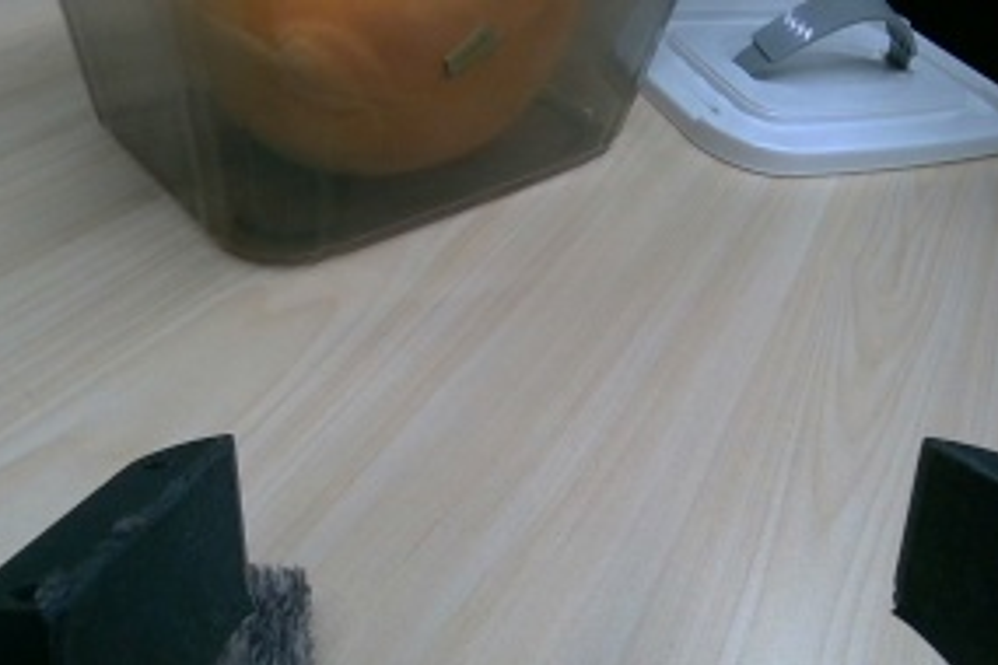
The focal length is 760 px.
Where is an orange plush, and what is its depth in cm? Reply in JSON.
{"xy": [372, 85], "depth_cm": 22.5}
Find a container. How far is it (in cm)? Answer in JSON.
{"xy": [327, 120], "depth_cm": 22.5}
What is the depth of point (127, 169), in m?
0.276
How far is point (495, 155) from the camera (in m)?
0.286
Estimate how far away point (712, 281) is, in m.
0.294
